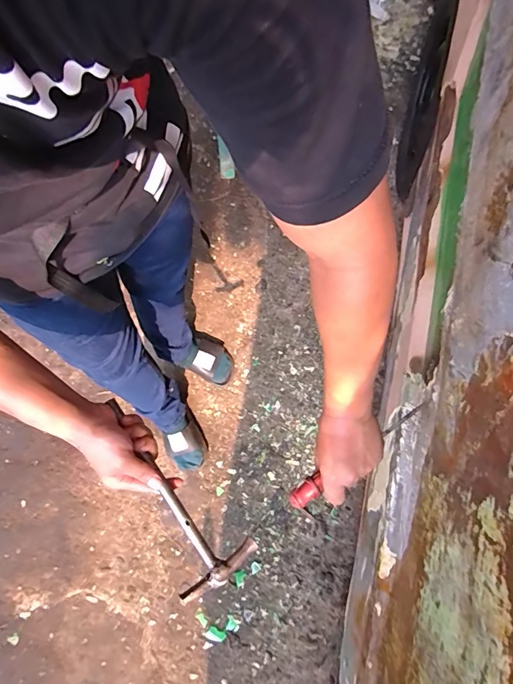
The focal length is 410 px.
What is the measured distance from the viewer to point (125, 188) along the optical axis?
45.3 cm

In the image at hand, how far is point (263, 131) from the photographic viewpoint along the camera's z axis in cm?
21.7

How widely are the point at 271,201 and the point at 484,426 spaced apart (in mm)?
273

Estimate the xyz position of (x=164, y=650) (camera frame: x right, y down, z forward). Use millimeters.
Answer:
(-242, 816, 1074)

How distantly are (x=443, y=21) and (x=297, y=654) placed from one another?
1.602 metres

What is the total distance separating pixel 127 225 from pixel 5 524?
108.7cm

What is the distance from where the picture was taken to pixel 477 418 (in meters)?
0.378

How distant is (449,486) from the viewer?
410 millimetres

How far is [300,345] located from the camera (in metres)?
1.240

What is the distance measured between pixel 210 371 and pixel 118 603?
0.679 metres

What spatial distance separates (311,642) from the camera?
1066mm

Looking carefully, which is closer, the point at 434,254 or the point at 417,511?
the point at 417,511

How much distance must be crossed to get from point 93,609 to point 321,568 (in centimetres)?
63.6

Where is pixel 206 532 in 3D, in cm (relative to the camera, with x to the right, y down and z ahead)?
(-13.9, 53.4, 113.7)

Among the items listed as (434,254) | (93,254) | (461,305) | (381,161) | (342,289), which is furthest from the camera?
(434,254)

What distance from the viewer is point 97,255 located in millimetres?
528

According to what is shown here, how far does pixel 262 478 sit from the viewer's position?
117.0 centimetres

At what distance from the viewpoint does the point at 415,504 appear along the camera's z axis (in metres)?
0.532

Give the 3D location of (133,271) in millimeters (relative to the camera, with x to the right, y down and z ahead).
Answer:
(-228, -129, 749)

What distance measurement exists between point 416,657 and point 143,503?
882 mm

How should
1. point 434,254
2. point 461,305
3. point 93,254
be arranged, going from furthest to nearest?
point 434,254 > point 93,254 > point 461,305

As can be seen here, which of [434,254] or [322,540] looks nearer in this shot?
[434,254]
